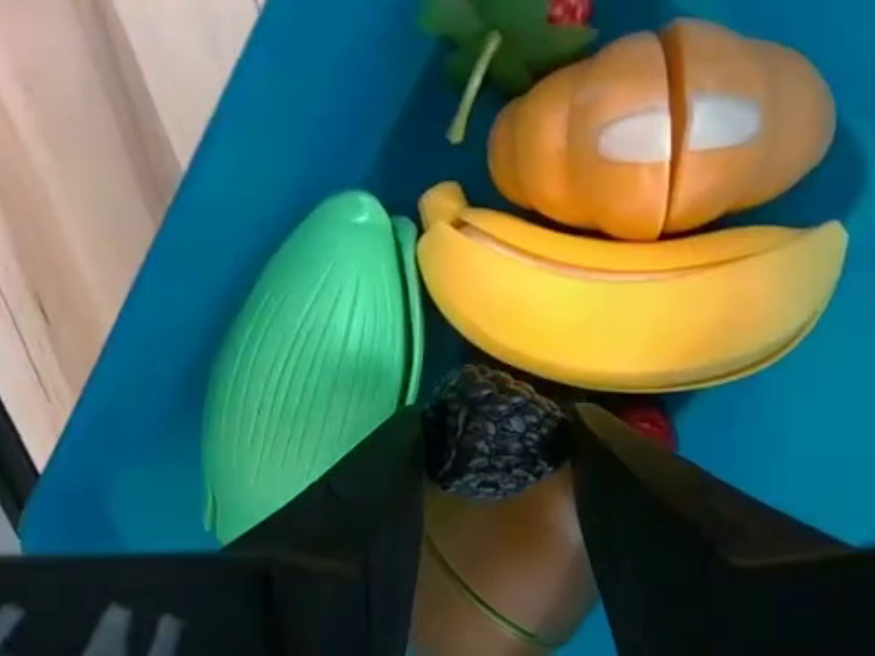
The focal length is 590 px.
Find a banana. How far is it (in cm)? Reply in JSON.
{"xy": [613, 316], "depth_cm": 12.1}
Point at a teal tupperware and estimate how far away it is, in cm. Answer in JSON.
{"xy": [844, 430], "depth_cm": 15.5}
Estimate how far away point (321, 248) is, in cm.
12.8
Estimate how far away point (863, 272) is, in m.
0.143
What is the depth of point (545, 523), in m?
0.118
